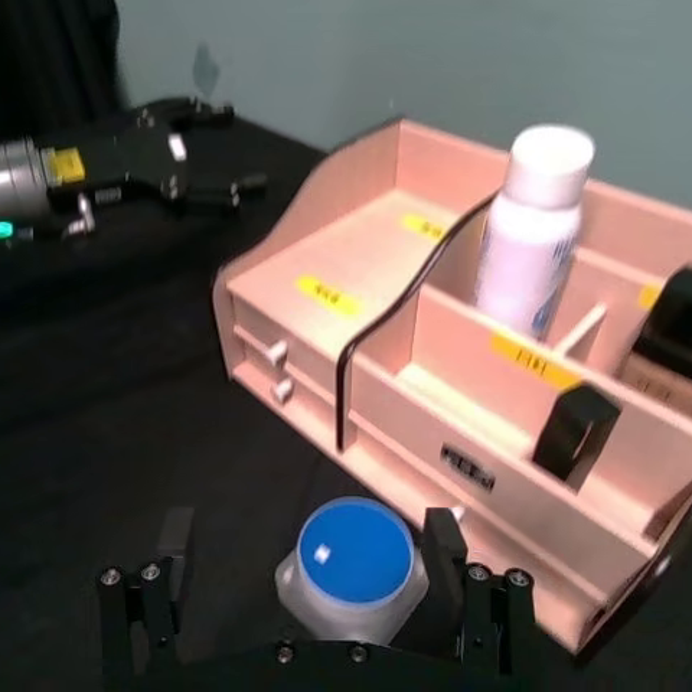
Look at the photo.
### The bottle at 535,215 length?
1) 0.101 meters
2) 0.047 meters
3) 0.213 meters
1)

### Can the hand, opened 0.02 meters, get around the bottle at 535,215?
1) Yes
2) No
2)

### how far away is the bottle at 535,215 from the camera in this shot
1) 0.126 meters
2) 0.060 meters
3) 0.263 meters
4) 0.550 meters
3)

